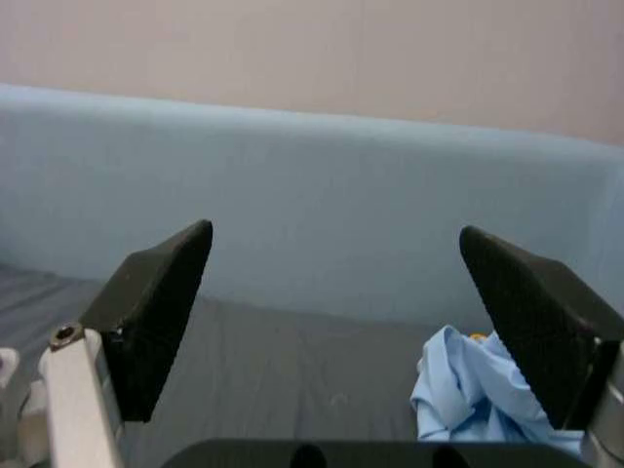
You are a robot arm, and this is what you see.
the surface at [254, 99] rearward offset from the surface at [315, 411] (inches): 13.8
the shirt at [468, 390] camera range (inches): 17.2
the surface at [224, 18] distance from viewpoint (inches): 30.8
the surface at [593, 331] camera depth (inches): 2.9
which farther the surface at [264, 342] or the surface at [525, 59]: surface at [525, 59]
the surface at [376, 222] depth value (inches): 27.9
